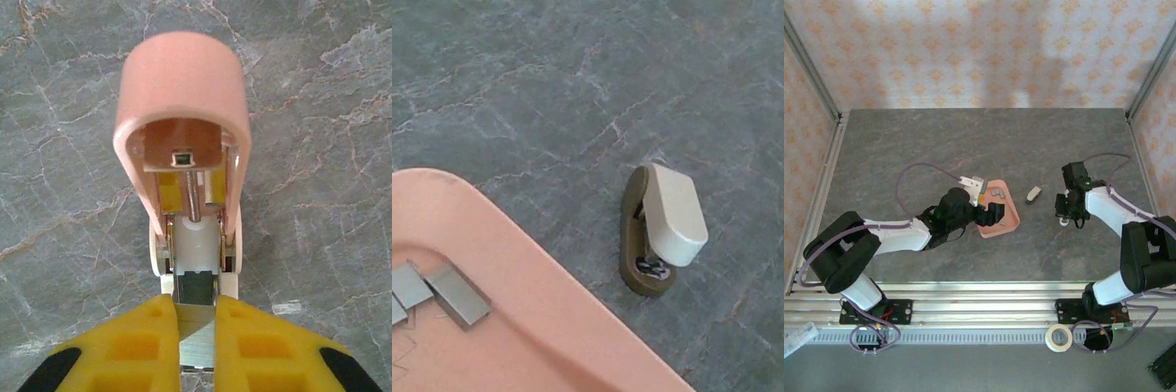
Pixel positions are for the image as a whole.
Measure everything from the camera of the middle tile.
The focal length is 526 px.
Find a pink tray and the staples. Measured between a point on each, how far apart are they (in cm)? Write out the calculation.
Pink tray: at (612, 373), depth ≈ 19.3 cm
Staples: at (419, 293), depth ≈ 19.9 cm
Difference in the image plane ≈ 7.9 cm
Depth difference = 19.9 − 19.3 = 0.6 cm
Distance = √(difference in the image plane² + depth difference²) = √(7.9² + 0.6²) = 7.9 cm
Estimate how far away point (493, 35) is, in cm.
31.8
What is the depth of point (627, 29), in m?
0.383
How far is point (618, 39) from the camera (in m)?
0.371
